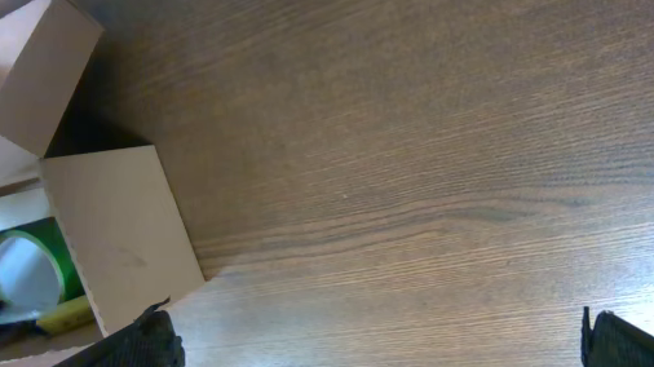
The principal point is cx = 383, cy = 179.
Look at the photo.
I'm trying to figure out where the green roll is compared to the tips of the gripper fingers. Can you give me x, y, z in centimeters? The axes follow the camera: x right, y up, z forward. [-31.7, -4.7, 27.5]
